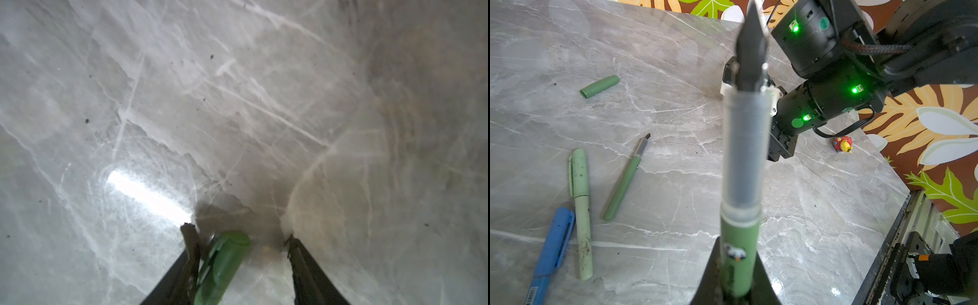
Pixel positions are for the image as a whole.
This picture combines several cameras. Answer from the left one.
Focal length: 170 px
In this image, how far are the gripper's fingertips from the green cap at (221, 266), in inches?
roughly 0.5 inches

